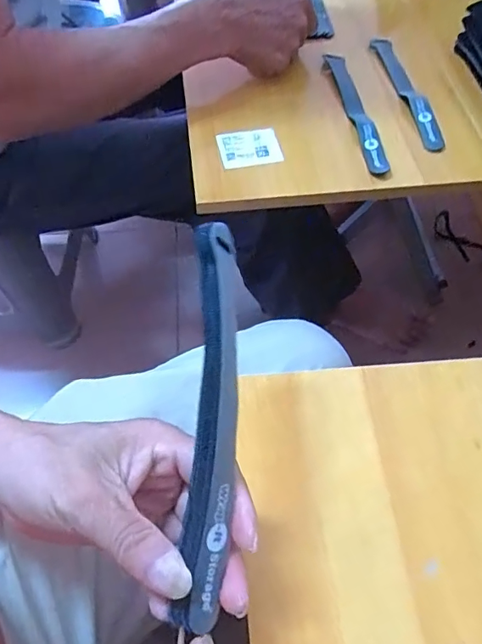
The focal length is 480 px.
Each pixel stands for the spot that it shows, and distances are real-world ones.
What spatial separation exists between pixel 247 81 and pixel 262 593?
0.509 metres

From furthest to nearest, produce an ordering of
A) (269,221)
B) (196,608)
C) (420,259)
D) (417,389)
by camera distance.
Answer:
(420,259) > (269,221) > (417,389) > (196,608)

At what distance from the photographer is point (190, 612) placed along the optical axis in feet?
0.709

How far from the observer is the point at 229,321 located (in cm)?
24.9

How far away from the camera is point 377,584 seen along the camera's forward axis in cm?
28.6

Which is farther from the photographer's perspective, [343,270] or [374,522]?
[343,270]

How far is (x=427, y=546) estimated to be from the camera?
0.299 meters

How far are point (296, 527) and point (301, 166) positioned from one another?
35.3 centimetres

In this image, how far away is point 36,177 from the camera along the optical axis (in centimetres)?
55.1

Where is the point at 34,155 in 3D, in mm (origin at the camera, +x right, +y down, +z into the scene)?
(-230, -185, 535)

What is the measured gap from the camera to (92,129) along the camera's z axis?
1.731 feet

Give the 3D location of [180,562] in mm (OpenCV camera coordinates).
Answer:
(-28, 110, 219)

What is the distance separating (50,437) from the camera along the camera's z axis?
0.246 m

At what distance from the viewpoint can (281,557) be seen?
289mm

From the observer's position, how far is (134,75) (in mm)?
482

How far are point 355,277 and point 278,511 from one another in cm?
60.6

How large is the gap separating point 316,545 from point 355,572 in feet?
0.086

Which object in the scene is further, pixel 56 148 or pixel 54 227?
pixel 54 227

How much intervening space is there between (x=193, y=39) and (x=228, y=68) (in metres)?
0.057

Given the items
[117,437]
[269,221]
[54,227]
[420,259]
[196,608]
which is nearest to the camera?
[196,608]

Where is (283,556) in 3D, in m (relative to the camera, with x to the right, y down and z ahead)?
(0.026, 0.141, 0.289)

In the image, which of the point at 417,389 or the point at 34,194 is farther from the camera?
the point at 34,194

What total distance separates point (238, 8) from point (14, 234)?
38.7cm
